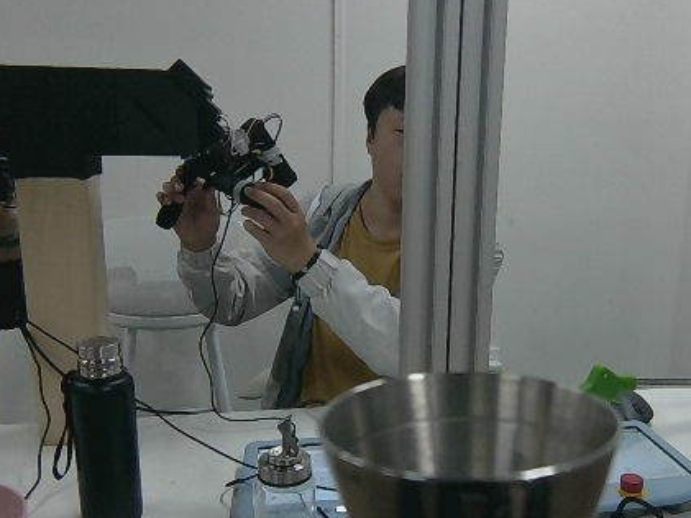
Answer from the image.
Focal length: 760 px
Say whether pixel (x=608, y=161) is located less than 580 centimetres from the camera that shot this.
yes
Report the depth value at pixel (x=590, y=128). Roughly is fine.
roughly 257 centimetres
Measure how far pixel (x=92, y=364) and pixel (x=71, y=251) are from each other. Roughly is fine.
roughly 26 centimetres
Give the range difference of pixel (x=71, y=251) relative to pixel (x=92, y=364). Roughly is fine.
roughly 21 centimetres
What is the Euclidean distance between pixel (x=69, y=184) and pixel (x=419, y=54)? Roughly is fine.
roughly 74 centimetres
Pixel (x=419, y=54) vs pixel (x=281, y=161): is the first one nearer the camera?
yes
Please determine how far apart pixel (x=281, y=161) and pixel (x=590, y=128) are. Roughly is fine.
roughly 168 centimetres
